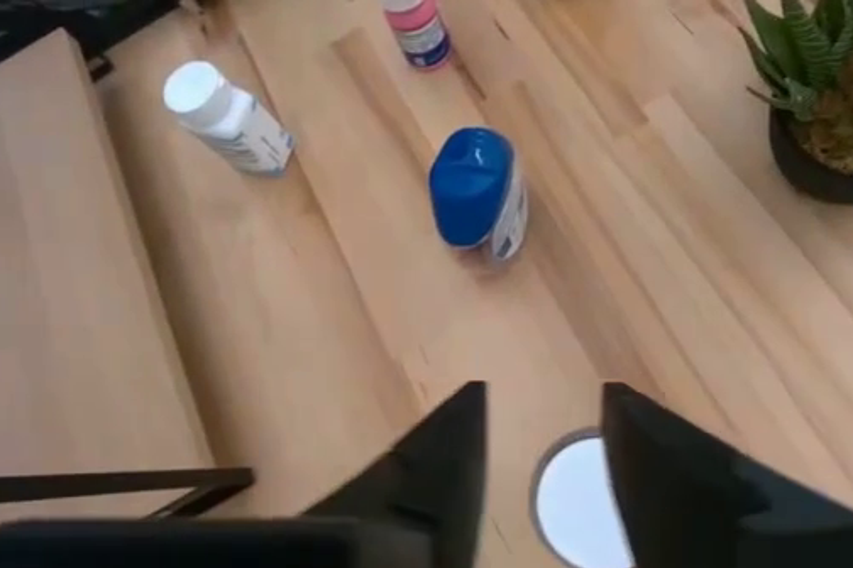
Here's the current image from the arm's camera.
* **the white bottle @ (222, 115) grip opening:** 4 cm
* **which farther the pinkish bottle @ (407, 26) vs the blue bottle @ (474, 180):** the pinkish bottle
